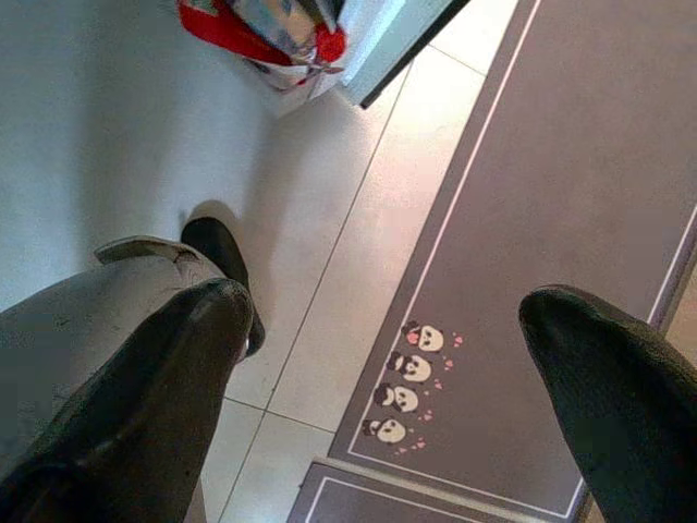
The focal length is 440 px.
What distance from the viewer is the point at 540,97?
2.108 feet

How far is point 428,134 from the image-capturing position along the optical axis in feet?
2.039

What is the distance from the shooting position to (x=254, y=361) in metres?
0.623

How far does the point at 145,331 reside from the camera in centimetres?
7.3

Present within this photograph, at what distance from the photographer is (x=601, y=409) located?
0.074m

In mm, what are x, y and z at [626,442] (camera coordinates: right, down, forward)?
(43, 29, 68)

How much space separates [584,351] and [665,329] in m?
0.804

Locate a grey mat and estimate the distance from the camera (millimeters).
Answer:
(566, 208), 669 millimeters

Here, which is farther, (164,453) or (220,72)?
(220,72)

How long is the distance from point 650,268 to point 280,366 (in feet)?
1.987

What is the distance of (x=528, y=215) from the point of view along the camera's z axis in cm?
65.9

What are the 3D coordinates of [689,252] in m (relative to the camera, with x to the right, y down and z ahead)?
(0.557, -0.004, 0.717)

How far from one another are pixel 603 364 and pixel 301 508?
2.287ft

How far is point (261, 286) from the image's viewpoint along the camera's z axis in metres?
0.610

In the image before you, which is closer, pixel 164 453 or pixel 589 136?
pixel 164 453

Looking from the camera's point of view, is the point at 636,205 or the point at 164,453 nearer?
the point at 164,453

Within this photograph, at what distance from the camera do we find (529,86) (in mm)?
638

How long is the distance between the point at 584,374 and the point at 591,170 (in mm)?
691
